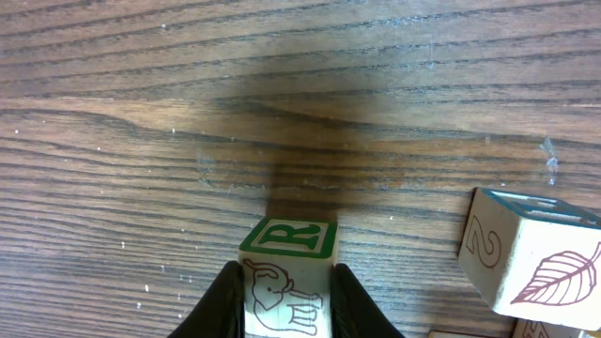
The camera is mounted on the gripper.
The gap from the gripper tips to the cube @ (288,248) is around 0.011 metres.
